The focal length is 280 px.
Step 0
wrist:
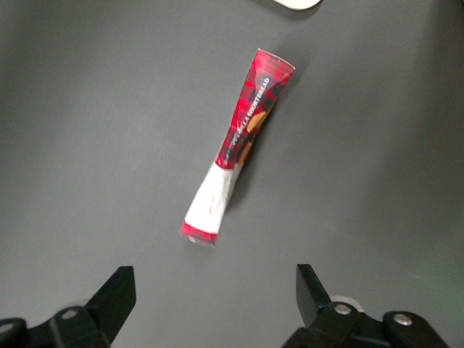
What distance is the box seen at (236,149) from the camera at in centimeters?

roughly 29.8 cm

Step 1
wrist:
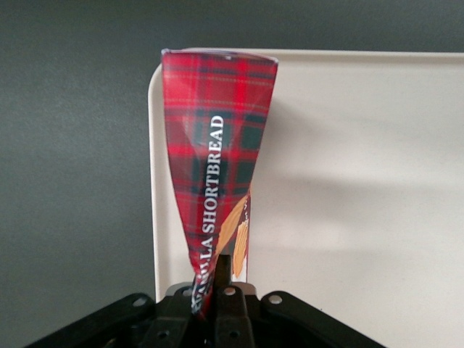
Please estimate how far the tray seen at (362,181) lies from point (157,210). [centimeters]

roughly 15.8 cm

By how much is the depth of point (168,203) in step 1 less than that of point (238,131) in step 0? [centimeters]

8.0 cm

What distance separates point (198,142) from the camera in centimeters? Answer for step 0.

roughly 38.7 cm

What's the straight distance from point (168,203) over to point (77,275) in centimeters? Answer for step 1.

roughly 9.2 cm

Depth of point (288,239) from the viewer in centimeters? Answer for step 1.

roughly 21.6 cm

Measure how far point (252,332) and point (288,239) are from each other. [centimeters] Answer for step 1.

roughly 13.5 cm

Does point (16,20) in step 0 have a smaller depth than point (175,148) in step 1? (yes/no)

no

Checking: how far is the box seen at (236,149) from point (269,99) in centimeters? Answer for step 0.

roughly 6.1 cm

